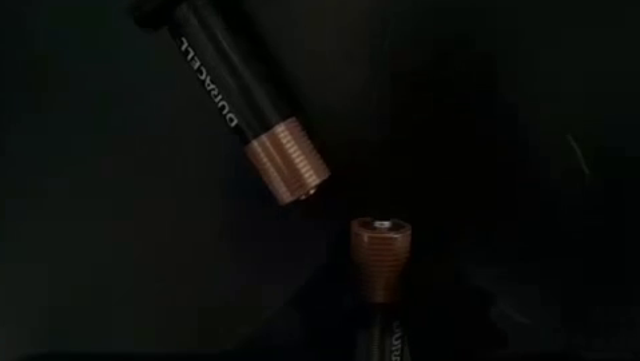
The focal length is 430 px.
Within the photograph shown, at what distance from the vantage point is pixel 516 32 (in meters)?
0.082

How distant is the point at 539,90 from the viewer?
0.275ft

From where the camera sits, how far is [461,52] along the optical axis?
85mm

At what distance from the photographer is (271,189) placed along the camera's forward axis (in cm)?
9.1

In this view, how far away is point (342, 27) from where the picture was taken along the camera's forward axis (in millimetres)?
87

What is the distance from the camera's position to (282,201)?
0.295 feet

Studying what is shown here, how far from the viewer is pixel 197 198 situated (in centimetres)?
9.9

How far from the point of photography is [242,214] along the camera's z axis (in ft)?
0.323

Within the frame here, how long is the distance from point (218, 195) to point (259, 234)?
0.013 metres

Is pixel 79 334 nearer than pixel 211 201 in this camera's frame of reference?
No

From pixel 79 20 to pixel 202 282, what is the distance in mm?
65

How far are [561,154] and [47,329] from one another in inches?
5.44

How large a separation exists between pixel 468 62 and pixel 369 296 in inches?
2.07

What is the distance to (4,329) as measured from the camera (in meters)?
0.124

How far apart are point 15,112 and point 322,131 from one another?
0.075 meters

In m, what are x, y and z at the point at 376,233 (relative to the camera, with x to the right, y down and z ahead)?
(0.012, 0.011, 0.091)

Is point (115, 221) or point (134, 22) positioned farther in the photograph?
point (115, 221)

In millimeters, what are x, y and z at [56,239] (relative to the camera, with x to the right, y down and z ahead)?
(-68, 15, 113)

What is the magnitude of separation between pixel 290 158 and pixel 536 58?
0.169 ft

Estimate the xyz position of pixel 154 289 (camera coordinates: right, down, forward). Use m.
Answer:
(-0.042, 0.028, 0.110)

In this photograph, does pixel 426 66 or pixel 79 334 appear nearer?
pixel 426 66
